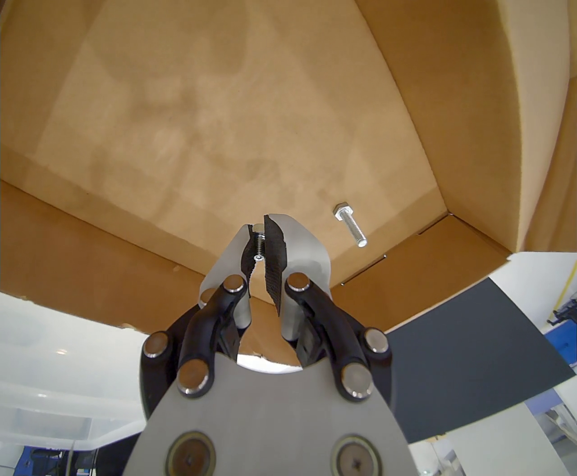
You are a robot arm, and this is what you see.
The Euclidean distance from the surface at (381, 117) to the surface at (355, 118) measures 1.8 centimetres.
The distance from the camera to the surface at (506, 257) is 15.5 centimetres.
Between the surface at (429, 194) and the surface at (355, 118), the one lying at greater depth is the surface at (429, 194).
